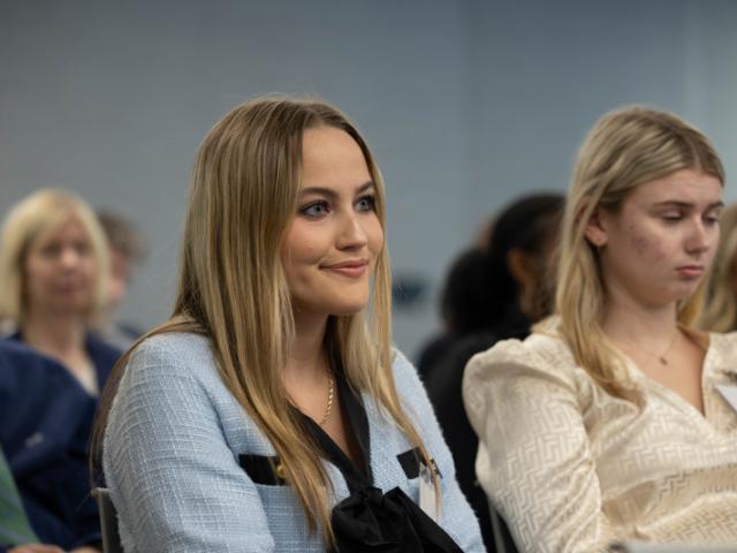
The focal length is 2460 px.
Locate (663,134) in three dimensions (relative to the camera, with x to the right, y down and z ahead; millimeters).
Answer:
(619, -298, 5161)

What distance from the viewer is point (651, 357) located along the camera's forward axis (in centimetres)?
522

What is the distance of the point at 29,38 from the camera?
13853mm

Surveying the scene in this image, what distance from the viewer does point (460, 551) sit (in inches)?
160

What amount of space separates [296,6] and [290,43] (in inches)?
9.4

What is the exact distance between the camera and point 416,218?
16.0 meters

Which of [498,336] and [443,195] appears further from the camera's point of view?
[443,195]

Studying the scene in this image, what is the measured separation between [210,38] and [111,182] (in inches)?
47.3

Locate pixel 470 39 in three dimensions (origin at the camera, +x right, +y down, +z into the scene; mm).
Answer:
(671, -1557, 16193)

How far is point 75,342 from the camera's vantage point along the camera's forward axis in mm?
9562

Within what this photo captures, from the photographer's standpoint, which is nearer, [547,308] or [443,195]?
[547,308]

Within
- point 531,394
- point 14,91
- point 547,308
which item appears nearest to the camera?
point 531,394

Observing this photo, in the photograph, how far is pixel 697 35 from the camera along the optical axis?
49.0ft

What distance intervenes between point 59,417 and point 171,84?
846 cm

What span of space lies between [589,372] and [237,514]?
1.43 meters

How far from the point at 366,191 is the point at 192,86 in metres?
10.6

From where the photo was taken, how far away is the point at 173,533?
364 cm

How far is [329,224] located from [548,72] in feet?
39.6

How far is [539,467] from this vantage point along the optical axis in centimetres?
465

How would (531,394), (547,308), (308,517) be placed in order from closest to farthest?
(308,517), (531,394), (547,308)

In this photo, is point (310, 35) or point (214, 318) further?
point (310, 35)

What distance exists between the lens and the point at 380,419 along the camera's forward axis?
430 centimetres

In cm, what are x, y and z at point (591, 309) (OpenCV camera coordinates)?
(47, 7, 520)
